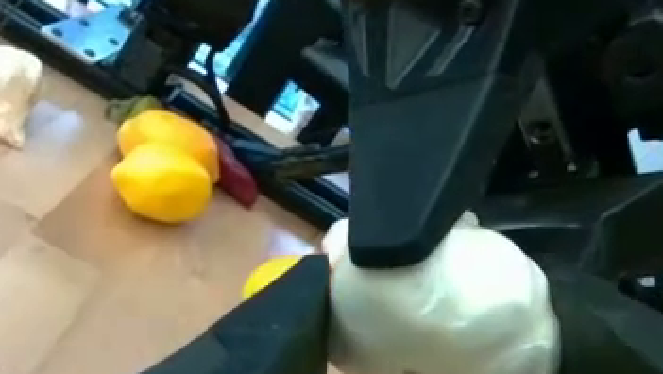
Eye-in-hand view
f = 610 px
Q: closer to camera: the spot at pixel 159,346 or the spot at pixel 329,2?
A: spot at pixel 159,346
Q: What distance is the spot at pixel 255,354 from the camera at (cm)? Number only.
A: 7.0
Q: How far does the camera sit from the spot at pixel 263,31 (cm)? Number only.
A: 85.3
